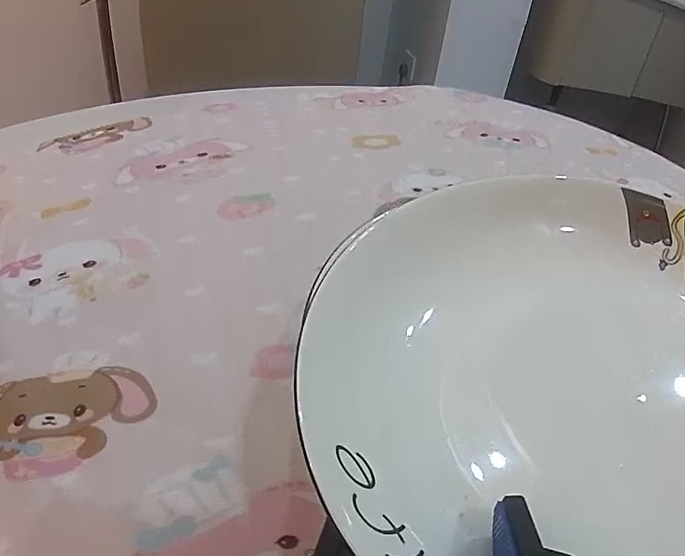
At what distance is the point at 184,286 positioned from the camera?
24.5 cm

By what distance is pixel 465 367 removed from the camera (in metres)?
0.155

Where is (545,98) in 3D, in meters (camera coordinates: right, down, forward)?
(0.789, -0.768, 1.903)

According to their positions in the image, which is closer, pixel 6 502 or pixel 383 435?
pixel 383 435

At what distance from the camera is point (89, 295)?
0.787ft

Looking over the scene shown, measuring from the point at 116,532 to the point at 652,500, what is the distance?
18.1 cm

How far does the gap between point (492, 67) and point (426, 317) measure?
143.1 centimetres

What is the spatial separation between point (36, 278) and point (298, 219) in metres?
0.152

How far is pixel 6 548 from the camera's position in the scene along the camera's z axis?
14.3 cm

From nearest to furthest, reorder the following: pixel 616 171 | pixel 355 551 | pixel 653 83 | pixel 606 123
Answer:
pixel 355 551, pixel 616 171, pixel 653 83, pixel 606 123

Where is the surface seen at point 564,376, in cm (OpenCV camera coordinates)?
(7.3, 3.1, 15.5)

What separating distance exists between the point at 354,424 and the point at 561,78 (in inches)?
63.62

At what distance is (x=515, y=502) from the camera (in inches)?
3.98

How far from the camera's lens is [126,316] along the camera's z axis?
229 mm

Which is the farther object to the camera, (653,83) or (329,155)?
(653,83)

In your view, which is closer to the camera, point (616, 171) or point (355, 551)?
point (355, 551)

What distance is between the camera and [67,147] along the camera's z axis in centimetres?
36.0

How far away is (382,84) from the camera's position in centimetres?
177.2

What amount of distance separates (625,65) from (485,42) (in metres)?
0.523

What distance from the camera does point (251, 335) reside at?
0.223 metres

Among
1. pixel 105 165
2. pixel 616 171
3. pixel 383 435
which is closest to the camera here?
pixel 383 435

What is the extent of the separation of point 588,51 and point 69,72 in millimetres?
1608

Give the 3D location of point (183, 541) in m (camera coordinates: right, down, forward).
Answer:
(-0.058, 0.086, 0.153)
